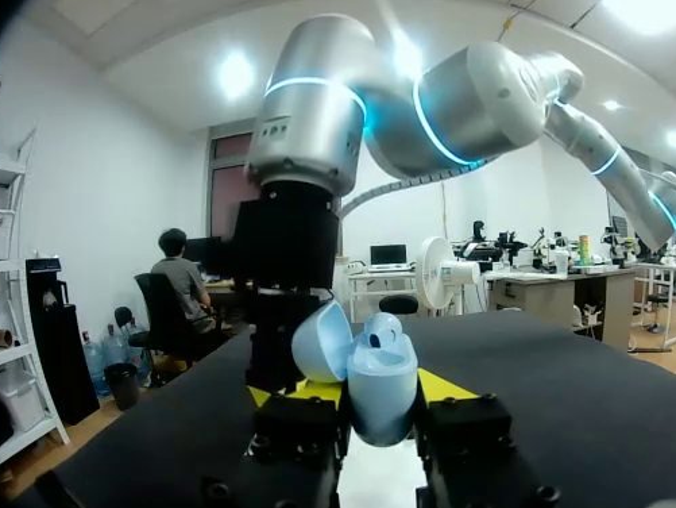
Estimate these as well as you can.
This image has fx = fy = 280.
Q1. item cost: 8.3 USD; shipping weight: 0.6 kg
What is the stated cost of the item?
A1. 8.3 USD

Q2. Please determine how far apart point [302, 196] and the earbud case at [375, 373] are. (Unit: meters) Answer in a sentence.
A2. That's roughly 0.15 m.

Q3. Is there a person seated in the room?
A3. Yes, on the left.

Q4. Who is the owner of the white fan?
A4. The photo cannot show that.

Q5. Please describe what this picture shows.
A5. A gripper holds an open light-blue case above a dark table, with a silver robot arm overhead and a person seated in the background of a bright room.

